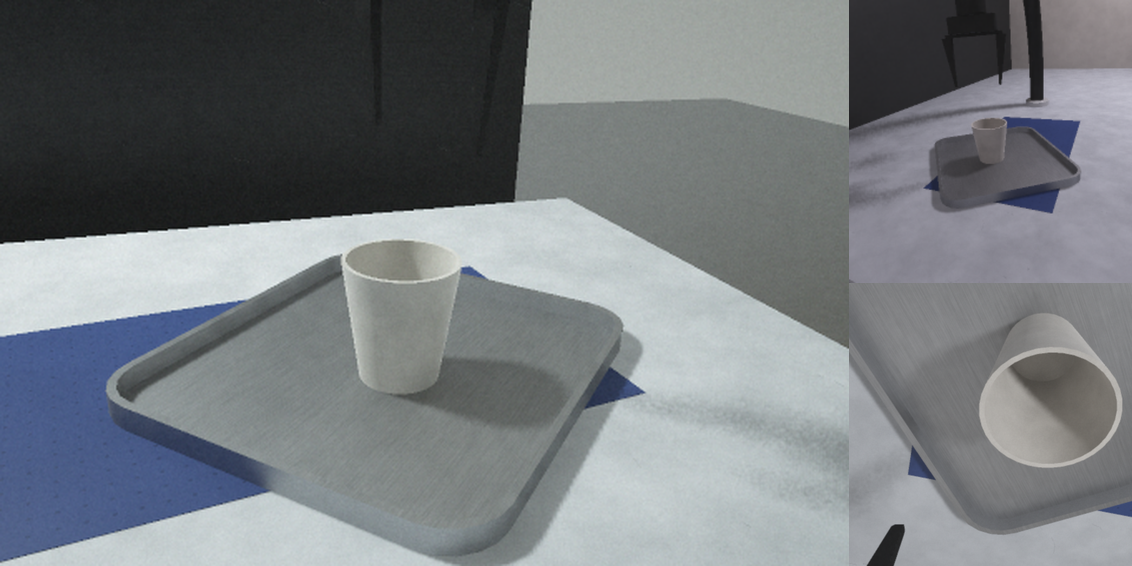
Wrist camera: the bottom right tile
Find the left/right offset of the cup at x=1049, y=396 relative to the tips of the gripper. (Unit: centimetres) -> Right 2.0 centimetres
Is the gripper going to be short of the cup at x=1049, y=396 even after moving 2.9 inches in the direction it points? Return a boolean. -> True
